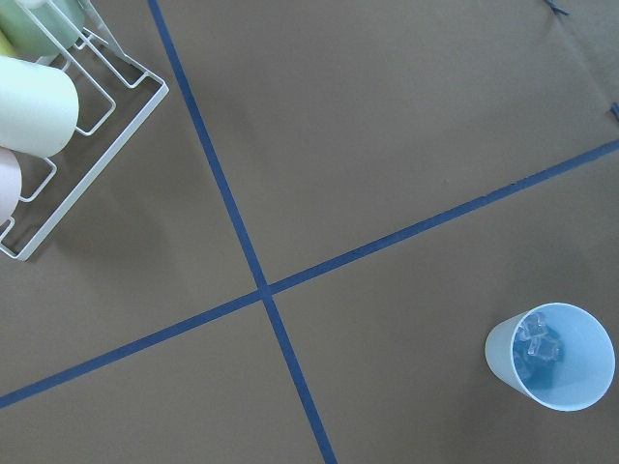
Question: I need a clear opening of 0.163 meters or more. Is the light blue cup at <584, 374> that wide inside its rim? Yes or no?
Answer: No

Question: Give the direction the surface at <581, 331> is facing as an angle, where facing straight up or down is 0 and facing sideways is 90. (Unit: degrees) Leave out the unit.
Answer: 83

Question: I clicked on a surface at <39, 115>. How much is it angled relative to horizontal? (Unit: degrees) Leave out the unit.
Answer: 66

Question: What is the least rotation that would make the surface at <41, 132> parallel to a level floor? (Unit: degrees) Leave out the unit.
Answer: 69

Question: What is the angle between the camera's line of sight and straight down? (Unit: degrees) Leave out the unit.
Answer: 13

